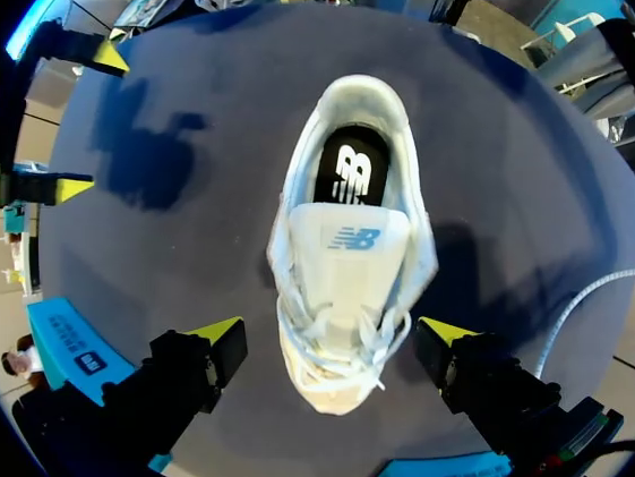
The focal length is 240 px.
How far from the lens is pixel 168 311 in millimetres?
268

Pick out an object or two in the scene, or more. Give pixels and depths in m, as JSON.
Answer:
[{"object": "white tongue", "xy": [350, 249], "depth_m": 0.129}, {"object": "black insole", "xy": [350, 172], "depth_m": 0.155}]

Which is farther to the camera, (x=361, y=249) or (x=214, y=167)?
(x=214, y=167)

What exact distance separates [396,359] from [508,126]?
316mm

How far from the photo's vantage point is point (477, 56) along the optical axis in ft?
0.663

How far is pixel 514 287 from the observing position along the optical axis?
0.211 m

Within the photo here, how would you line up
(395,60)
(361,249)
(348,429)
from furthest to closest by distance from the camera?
(348,429)
(395,60)
(361,249)

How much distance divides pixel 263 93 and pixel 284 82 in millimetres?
29

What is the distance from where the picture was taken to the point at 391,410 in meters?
0.235

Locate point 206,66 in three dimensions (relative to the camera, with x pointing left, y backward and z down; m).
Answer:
(0.164, -0.250, -0.243)

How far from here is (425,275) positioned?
122 millimetres

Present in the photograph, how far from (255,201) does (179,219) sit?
4.19 inches

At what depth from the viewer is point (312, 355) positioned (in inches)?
6.10

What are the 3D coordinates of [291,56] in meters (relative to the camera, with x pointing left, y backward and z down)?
(0.037, -0.235, -0.227)

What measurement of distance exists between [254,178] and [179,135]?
0.136 metres

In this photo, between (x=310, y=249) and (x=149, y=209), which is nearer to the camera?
(x=310, y=249)

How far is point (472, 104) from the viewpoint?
21.0 cm

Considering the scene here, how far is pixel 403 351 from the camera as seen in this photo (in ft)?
0.759
